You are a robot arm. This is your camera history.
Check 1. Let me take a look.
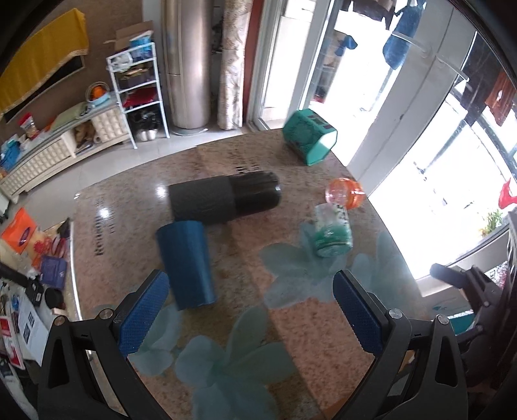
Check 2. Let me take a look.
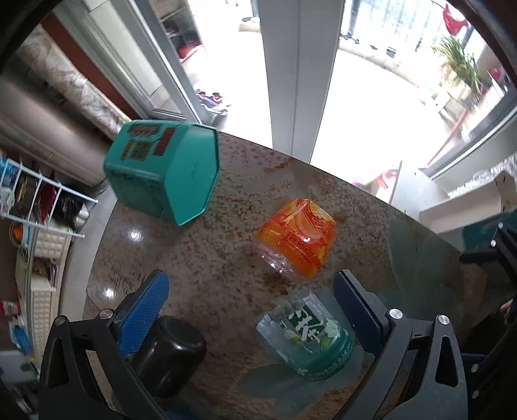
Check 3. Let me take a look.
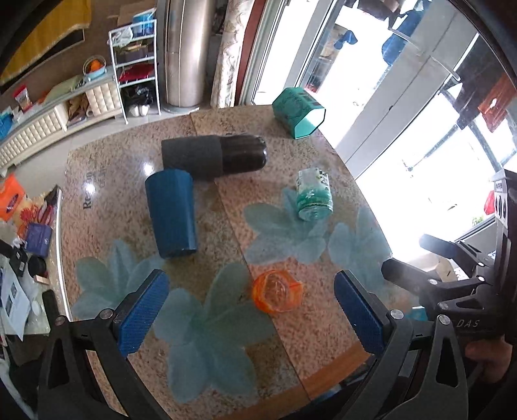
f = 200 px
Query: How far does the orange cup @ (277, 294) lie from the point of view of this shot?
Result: 29.3cm.
